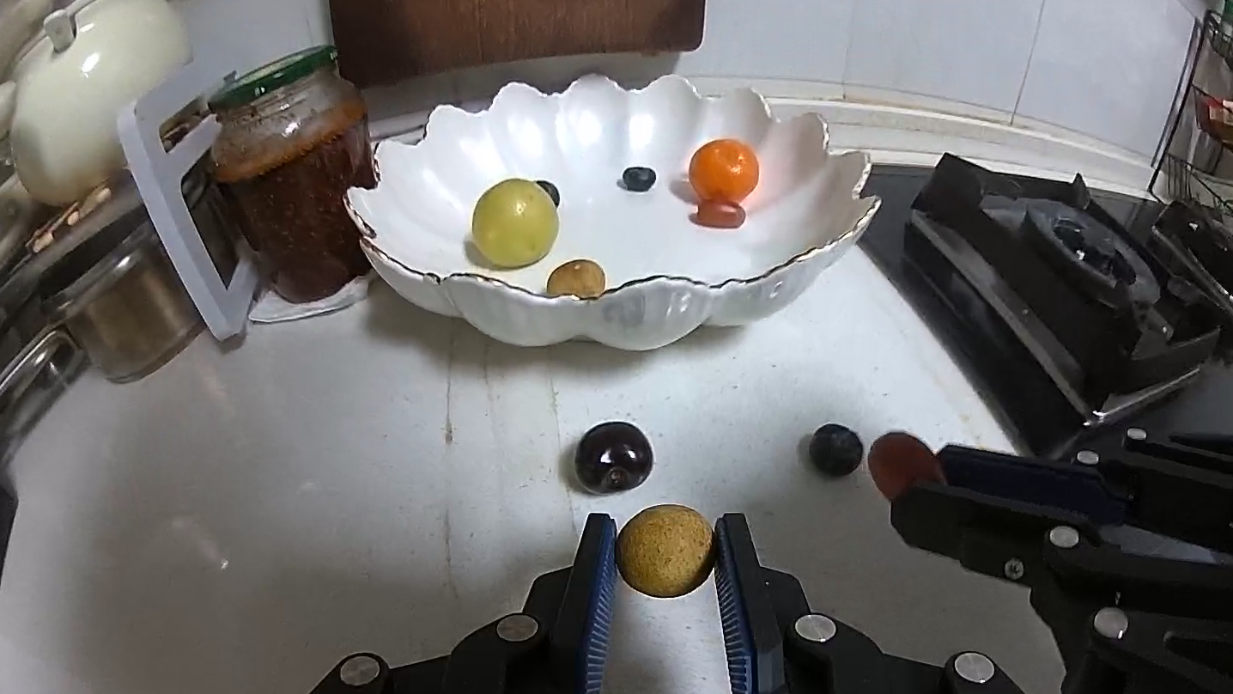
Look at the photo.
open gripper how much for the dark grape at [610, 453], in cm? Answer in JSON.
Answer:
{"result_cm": 3}
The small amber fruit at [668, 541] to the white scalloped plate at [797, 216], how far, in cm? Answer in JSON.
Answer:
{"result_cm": 24}
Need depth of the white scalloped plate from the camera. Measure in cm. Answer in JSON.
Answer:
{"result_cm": 30}
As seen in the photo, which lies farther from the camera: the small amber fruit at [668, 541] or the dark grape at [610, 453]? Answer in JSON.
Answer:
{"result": "dark grape"}
